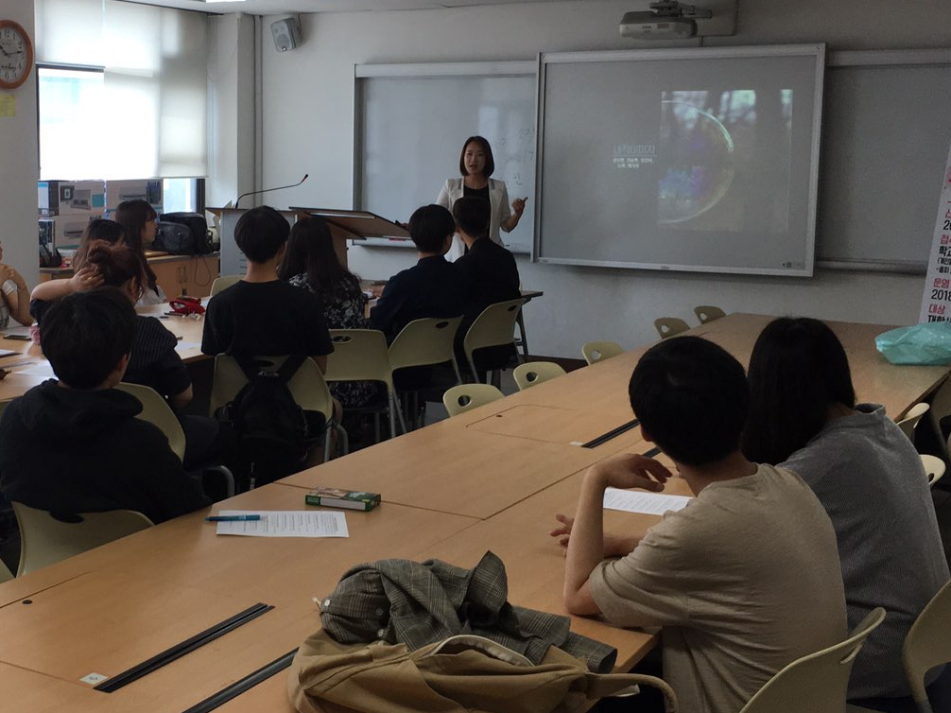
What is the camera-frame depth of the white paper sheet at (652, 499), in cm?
306.5
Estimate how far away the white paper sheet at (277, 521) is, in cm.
279.9
